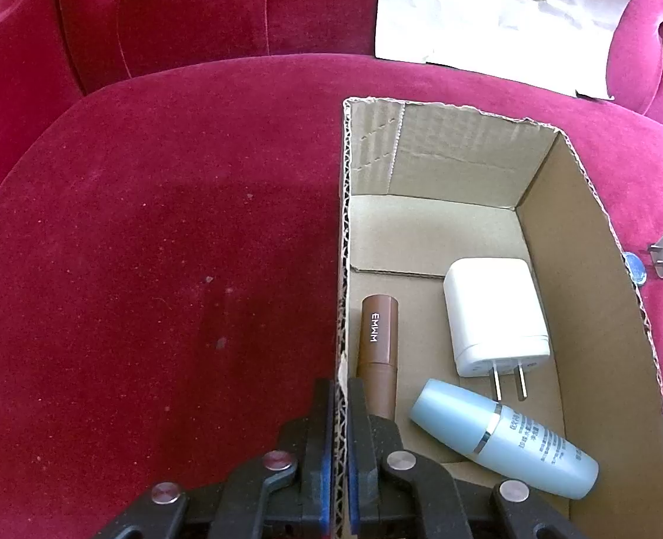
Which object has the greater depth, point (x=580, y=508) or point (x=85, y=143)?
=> Point (x=85, y=143).
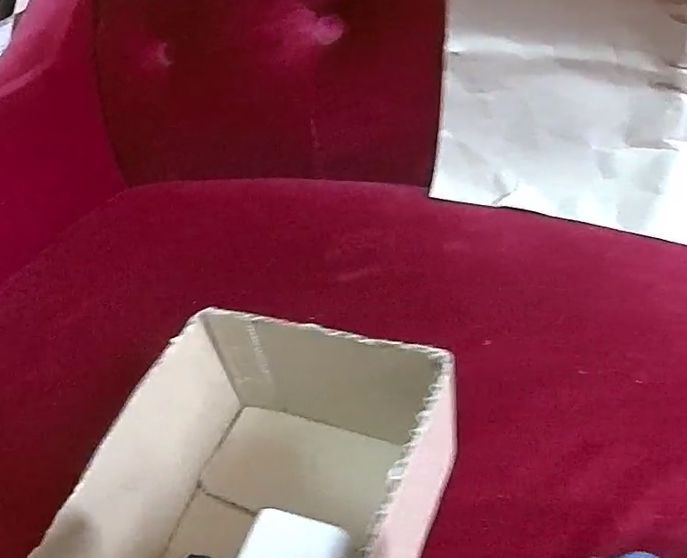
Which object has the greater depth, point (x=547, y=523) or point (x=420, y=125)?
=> Point (x=420, y=125).
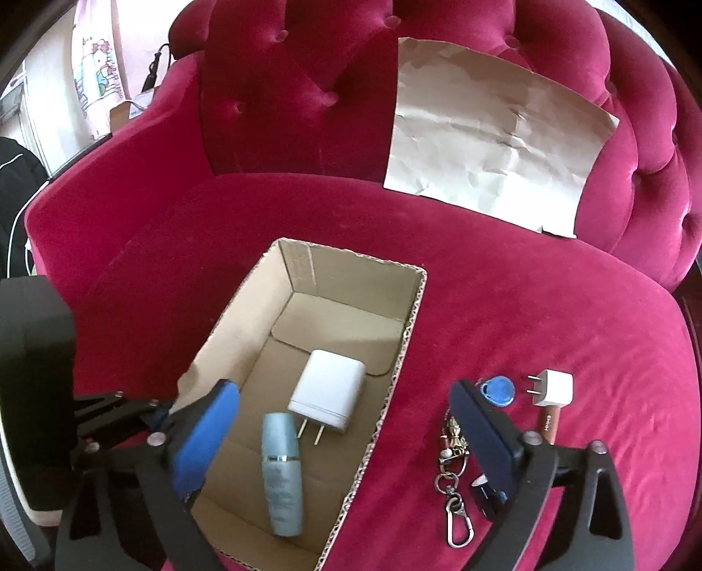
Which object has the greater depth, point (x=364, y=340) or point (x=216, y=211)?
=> Point (x=216, y=211).
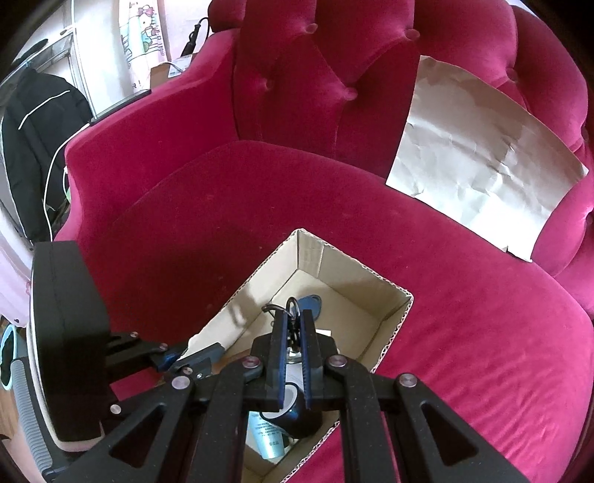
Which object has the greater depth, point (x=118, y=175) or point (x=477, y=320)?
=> Point (x=118, y=175).
